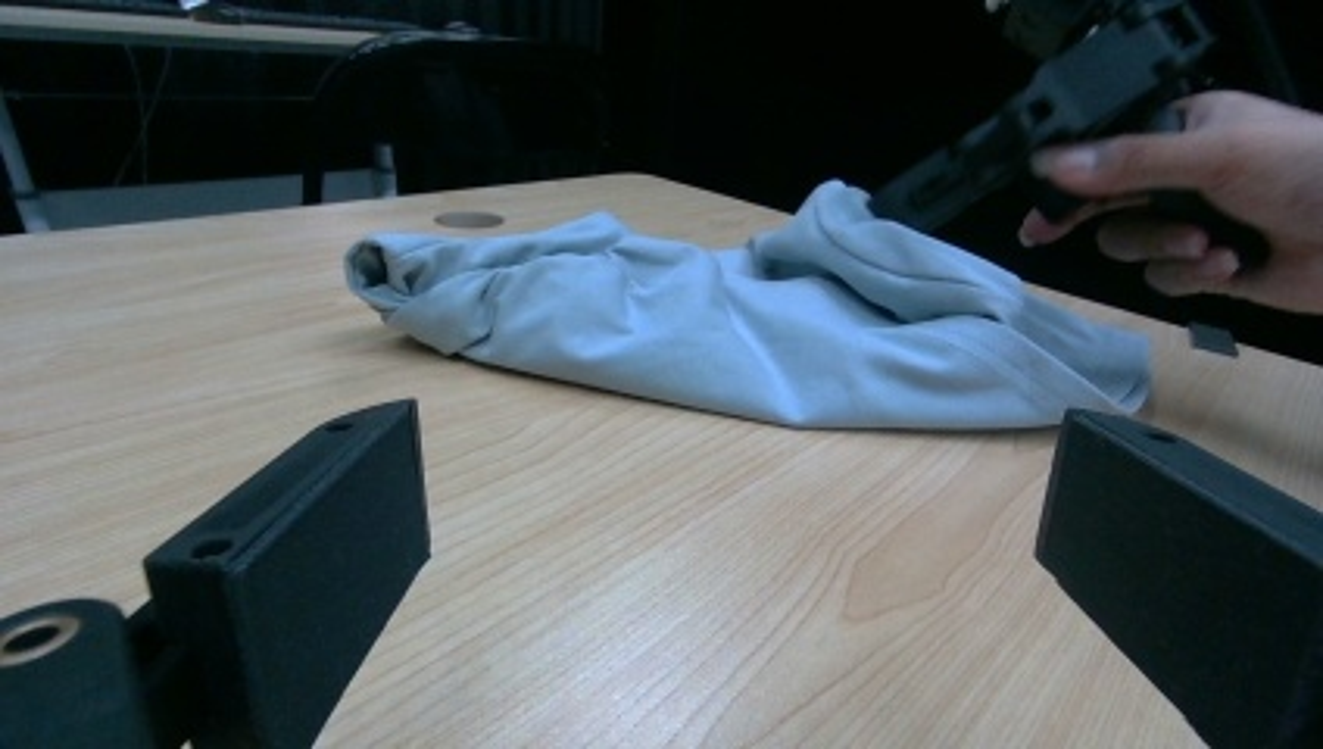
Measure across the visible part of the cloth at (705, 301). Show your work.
Physical span ≈ 30.0 cm
Opposite edges: (356, 294), (1067, 309)
Span in pixels = √((1067 − 356)² + (309 − 294)²) = 711 px
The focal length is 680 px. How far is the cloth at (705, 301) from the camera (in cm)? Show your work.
Distance from the camera = focal length × physical span / span in pixels = 680 × 30.0 / 711 = 28.7 cm
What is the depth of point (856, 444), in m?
0.252
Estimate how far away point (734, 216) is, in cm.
55.6
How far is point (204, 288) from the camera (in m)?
0.335
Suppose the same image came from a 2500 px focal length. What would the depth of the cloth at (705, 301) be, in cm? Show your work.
Distance from the camera = focal length × physical span / span in pixels = 2500 × 30.0 / 711 = 105.5 cm
